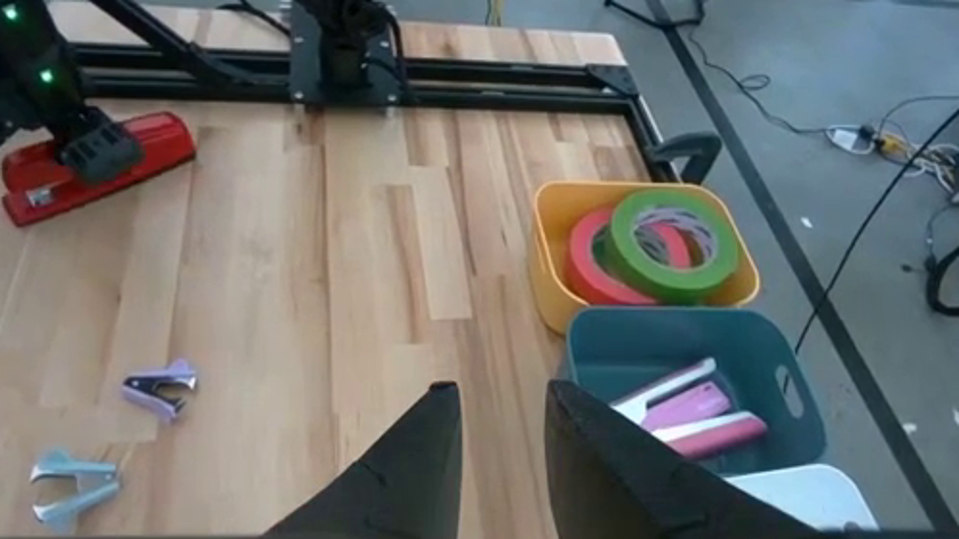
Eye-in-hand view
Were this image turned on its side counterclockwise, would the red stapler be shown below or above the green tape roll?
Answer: below
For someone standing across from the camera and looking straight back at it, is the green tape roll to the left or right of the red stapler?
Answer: left
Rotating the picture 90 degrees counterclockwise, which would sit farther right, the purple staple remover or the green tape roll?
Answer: the purple staple remover
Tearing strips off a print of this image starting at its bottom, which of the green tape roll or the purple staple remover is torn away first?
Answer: the purple staple remover
